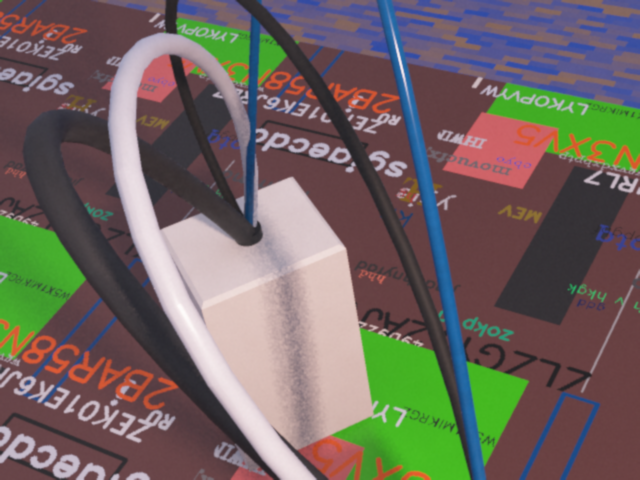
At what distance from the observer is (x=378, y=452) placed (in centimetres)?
57.0

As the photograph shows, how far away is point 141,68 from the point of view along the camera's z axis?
290 millimetres

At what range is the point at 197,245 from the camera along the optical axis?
20.40 inches

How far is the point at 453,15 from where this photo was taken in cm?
236.7

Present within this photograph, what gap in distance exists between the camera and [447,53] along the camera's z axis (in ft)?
7.46

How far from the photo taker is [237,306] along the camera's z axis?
0.50m

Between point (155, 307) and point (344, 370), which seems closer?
point (155, 307)

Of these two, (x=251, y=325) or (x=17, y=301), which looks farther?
(x=17, y=301)

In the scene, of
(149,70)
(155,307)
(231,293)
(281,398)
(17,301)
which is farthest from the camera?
(149,70)

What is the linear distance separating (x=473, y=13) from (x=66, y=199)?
214.3cm

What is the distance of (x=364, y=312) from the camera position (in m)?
0.64

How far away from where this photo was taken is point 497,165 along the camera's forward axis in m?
0.71

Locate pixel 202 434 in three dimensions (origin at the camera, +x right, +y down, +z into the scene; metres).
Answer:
(-0.059, 0.098, 0.593)

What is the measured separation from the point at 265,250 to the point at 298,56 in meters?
0.17

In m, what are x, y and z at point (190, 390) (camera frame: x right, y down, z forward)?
(-0.033, 0.038, 0.299)

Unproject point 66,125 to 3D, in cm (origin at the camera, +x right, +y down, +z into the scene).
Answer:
(-7.4, -3.3, 34.3)

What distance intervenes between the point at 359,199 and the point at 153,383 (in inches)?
6.82

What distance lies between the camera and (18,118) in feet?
2.69

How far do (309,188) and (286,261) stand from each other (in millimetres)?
222

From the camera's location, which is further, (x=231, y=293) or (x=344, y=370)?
(x=344, y=370)

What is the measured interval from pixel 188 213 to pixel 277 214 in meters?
0.20

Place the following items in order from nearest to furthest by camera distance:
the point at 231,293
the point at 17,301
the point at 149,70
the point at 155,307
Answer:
1. the point at 155,307
2. the point at 231,293
3. the point at 17,301
4. the point at 149,70

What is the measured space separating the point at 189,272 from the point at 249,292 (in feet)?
0.10
